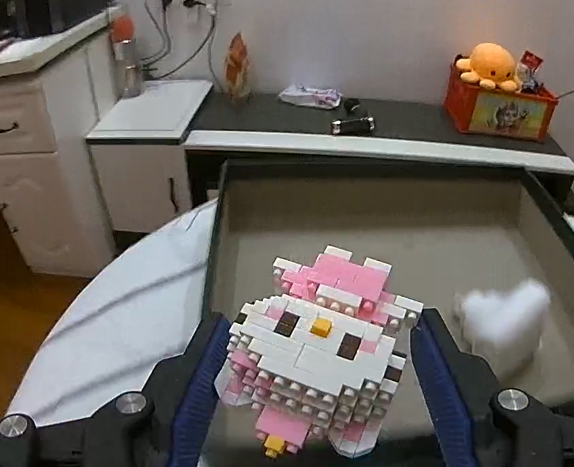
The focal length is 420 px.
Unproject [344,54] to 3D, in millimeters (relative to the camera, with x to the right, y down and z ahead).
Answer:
(181, -584, 1274)

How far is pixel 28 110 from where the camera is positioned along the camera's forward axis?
2.842ft

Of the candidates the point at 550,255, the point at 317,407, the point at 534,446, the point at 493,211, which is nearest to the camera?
the point at 534,446

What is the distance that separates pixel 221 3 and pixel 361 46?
0.478 metres

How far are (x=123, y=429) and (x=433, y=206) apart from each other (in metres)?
0.351

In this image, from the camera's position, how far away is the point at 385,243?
0.353 metres

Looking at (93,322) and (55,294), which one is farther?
(55,294)

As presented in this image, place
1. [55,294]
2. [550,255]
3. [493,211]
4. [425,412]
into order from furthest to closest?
1. [55,294]
2. [493,211]
3. [550,255]
4. [425,412]

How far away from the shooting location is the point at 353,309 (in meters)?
0.103

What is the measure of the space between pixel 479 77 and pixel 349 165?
3.227ft

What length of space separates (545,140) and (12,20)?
1839 millimetres

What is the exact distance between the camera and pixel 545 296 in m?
0.231

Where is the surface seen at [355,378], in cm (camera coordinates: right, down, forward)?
(1.5, 3.2, 8.9)

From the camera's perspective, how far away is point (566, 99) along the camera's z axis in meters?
1.286

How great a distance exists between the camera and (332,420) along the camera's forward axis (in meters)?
0.093

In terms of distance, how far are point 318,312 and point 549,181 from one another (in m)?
1.294

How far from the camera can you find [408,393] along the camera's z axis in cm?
24.7

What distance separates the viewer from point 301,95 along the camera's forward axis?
1.291 meters

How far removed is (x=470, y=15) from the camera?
1.145 metres

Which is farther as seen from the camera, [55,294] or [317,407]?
[55,294]

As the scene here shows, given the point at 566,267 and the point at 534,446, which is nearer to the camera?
the point at 534,446

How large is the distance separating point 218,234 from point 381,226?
151 mm

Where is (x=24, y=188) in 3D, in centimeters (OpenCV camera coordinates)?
(-75.1, -11.7, 102.5)
